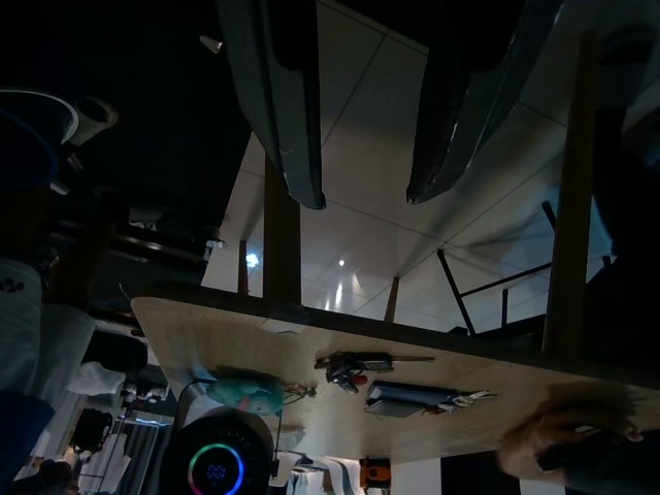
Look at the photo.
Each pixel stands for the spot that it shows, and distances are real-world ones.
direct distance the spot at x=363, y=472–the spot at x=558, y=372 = 96.6 cm
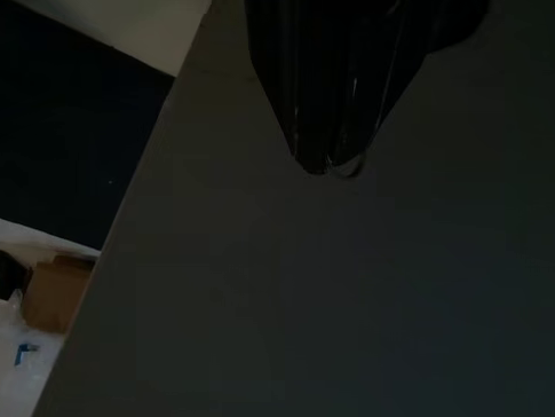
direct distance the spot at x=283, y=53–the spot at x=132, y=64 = 98.4 cm
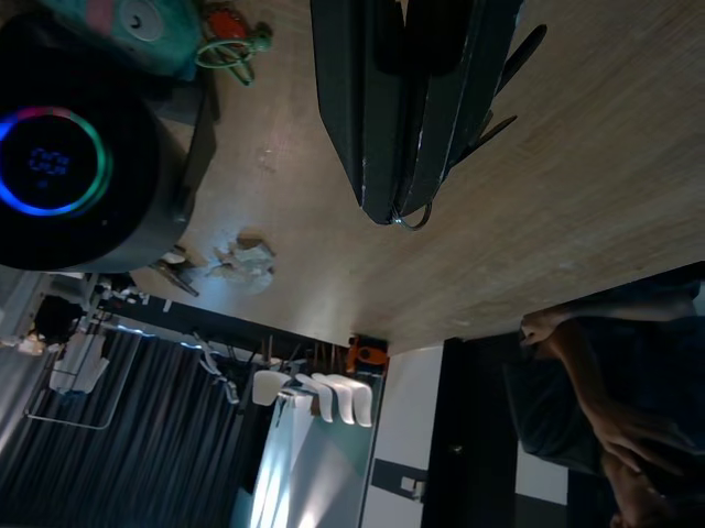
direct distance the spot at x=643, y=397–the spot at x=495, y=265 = 58.9 cm
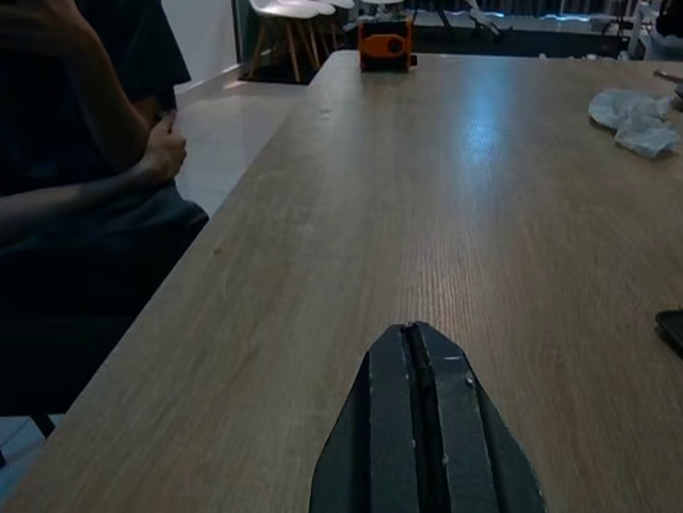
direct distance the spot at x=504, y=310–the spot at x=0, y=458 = 109.0 cm
